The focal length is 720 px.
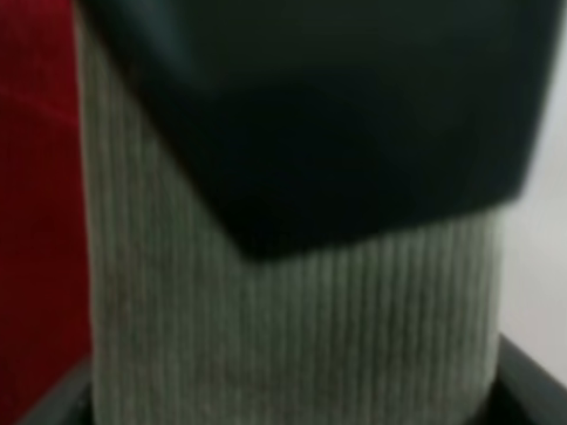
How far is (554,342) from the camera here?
38.2 cm

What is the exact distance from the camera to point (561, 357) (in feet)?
1.252

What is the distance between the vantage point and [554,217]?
0.366 m

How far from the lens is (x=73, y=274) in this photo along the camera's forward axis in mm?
355

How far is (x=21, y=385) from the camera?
1.004 feet

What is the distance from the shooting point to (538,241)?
37.1 cm

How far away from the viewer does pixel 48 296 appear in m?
0.341

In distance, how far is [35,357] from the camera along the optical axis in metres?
0.318
